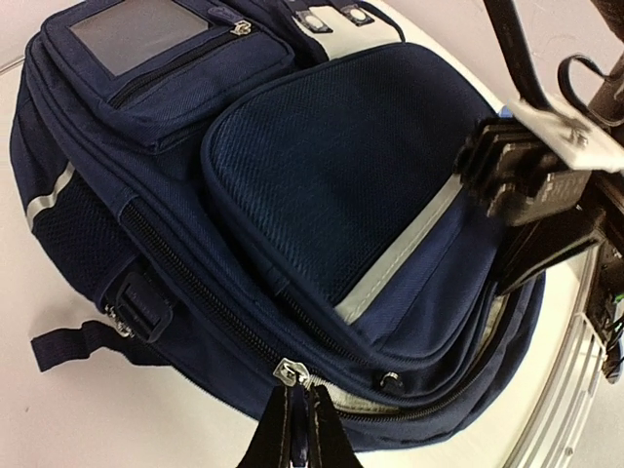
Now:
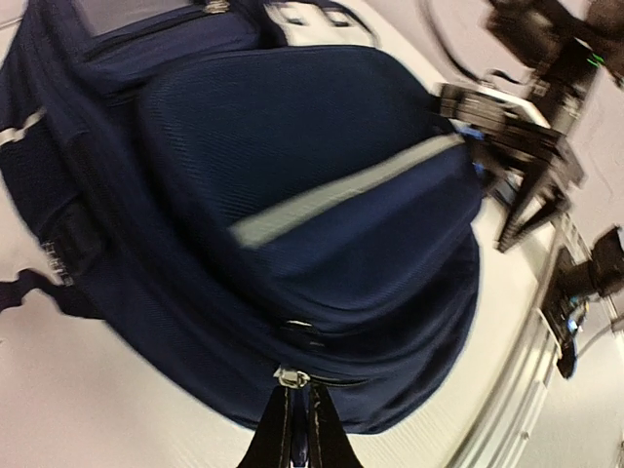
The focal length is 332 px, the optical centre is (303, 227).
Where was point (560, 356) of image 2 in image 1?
[605, 359]
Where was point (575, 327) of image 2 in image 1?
[620, 325]
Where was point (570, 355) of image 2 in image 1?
[616, 356]
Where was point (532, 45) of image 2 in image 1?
moved
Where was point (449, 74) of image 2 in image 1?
[471, 61]
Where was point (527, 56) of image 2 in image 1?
moved
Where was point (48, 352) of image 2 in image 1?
[73, 417]
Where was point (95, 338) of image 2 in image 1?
[118, 402]
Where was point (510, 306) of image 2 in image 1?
[553, 314]
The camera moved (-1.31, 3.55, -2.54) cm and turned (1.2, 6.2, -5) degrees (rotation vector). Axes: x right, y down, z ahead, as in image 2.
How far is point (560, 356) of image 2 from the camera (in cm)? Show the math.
Same point in image 1: (605, 359)
Lens distortion: too large to triangulate
Depth by eye ≈ 37.9 cm
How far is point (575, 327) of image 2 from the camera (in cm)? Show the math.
Same point in image 1: (620, 325)
Lens distortion: too large to triangulate
Depth by eye ≈ 41.6 cm
